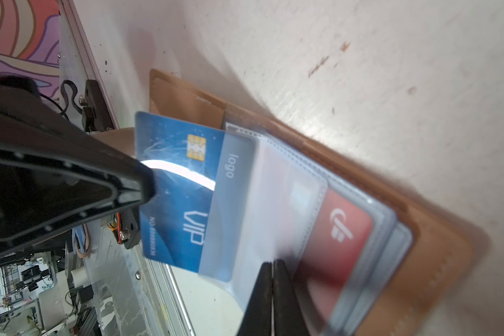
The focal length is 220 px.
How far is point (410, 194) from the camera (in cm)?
6.7
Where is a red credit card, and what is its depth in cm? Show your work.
Position in the image: (343, 227)
Edge pixels: (306, 245), (354, 267)
Size in pixels = √((354 − 306)² + (267 − 245)²) = 53 px
Physical size ≈ 1.8 cm
Distance from the camera = focal length × physical size / size in pixels = 220 × 1.8 / 53 = 7.5 cm
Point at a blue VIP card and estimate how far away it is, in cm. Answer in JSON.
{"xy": [176, 147], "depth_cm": 9.9}
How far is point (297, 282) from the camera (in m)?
0.090
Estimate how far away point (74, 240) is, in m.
0.493
